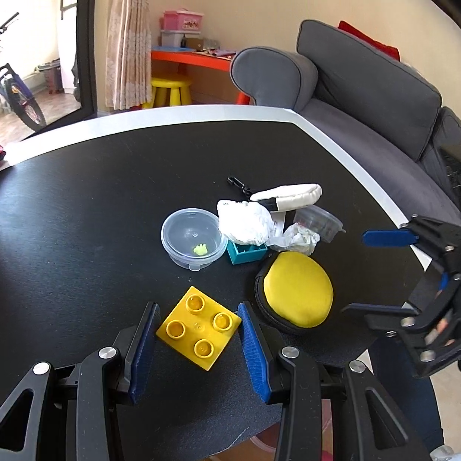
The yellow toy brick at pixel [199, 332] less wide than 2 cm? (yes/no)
No.
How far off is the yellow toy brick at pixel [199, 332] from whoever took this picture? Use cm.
About 10.4 cm.
